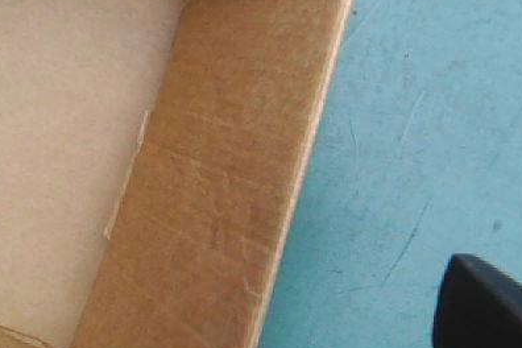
Along the gripper's pointing direction, the box located at (67, 79) lies ahead of the fingertips by 17.9cm.
The left-right offset of the box located at (67, 79) with respect to the end effector is 6.1cm to the left.
